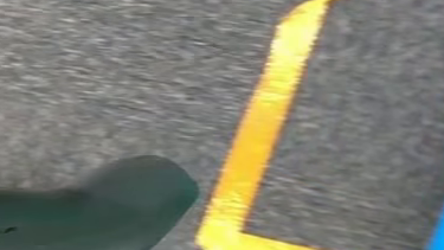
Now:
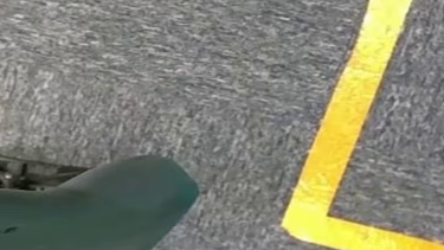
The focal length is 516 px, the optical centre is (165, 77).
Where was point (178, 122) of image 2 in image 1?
[97, 143]
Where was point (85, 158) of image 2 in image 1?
[5, 178]
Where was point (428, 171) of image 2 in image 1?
[332, 187]
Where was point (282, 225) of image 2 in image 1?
[197, 242]
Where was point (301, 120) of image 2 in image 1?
[215, 140]
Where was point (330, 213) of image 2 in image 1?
[243, 230]
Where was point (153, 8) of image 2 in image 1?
[74, 32]
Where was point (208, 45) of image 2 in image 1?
[128, 68]
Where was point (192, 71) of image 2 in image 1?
[112, 93]
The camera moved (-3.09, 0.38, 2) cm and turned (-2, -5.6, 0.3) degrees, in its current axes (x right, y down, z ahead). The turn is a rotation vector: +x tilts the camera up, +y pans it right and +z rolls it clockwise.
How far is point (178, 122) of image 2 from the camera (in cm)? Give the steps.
In image 1: (97, 143)
Lens distortion: small
Corrected for the turn = (97, 143) rotated by (2, 5.6, -0.3) degrees = (148, 125)
Disparity in x = 148 − 178 = -30 px
Pixels from centre = 148 − 165 = -17 px
Depth = (focal length × move right − pixels from centre × move ahead) / disparity = (516 × (-3.09) − (-17) × 2) / (-30) = (-1594.44 − (-34)) / (-30) = -1560.44 / (-30) = 52.0 cm
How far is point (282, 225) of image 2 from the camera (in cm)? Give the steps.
In image 1: (197, 242)
Lens distortion: small
Corrected for the turn = (197, 242) rotated by (2, 5.6, -0.3) degrees = (248, 224)
Disparity in x = 248 − 282 = -34 px
Pixels from centre = 248 − 165 = 83 px
Depth = (focal length × move right − pixels from centre × move ahead) / disparity = (516 × (-3.09) − 83 × 2) / (-34) = (-1594.44 − 166) / (-34) = -1760.44 / (-34) = 51.8 cm
